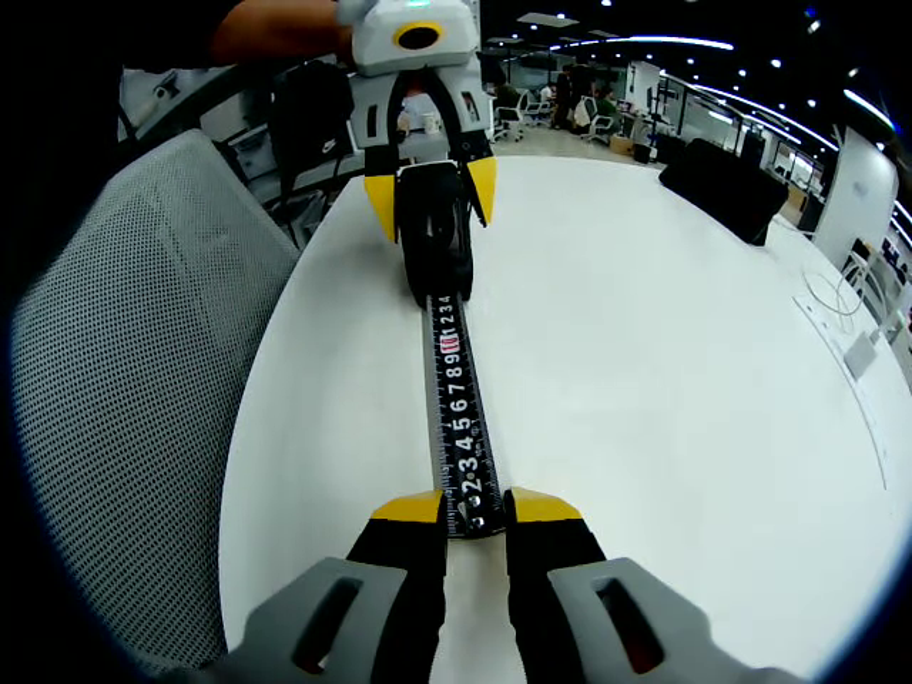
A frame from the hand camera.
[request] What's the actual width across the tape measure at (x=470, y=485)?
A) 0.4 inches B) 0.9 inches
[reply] B
